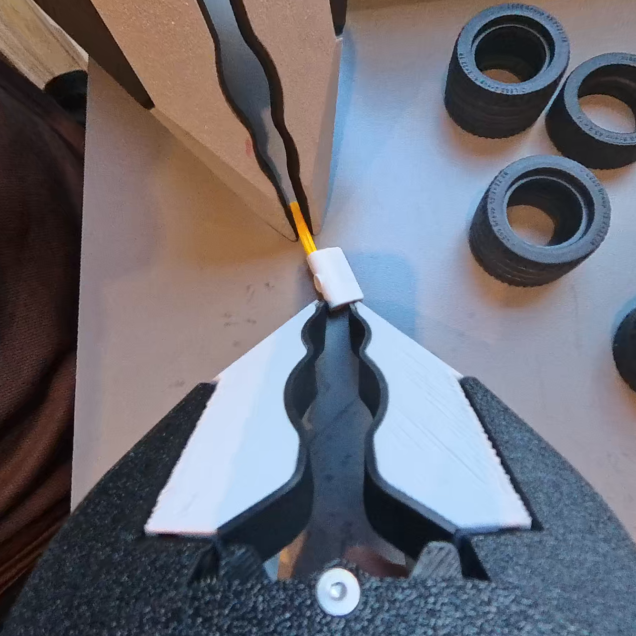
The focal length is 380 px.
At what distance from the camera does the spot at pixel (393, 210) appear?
~16.4 centimetres
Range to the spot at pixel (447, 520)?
~6.1 centimetres
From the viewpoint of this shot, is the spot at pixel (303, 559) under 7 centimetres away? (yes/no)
no
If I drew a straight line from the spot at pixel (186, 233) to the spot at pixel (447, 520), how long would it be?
~15.4 centimetres
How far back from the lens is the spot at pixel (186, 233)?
~17.4 centimetres
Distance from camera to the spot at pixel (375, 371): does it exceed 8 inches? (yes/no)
no
